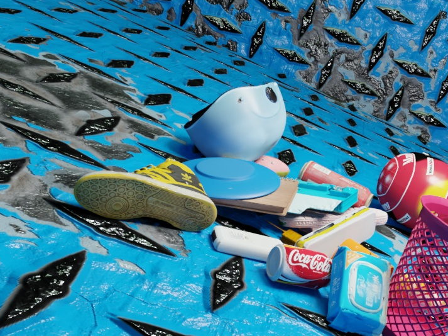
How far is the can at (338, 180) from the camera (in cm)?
130.5
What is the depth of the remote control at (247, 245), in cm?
101.4
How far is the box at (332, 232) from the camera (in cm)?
108.4
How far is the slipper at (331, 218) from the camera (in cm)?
120.1
